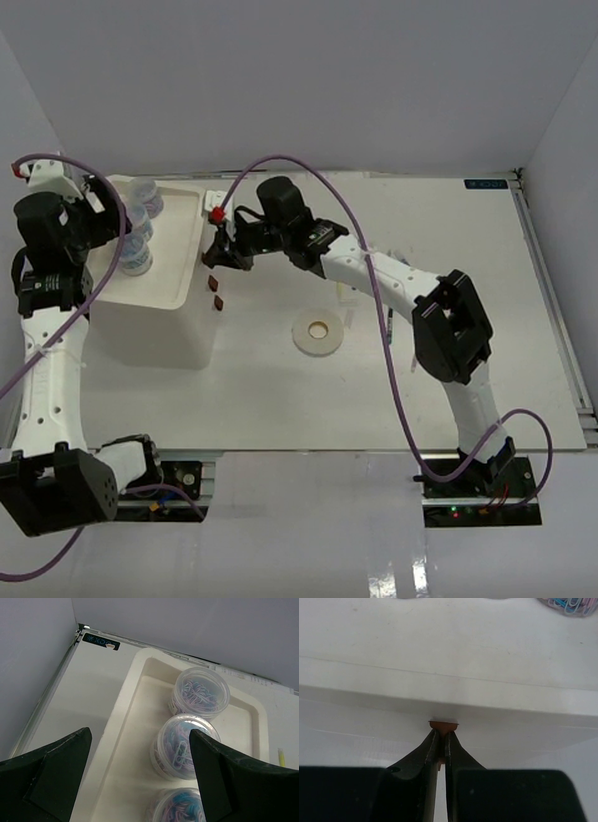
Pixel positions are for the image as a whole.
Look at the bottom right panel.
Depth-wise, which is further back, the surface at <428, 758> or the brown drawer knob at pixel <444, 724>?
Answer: the brown drawer knob at pixel <444, 724>
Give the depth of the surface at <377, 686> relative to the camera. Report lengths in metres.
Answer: ~0.102 m
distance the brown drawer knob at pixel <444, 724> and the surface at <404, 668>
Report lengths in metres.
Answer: ~0.044 m
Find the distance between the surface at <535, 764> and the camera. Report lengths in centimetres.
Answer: ~34.3 cm
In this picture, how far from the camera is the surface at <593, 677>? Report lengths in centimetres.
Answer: ~12.8 cm
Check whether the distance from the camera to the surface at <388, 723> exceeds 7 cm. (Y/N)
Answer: Y
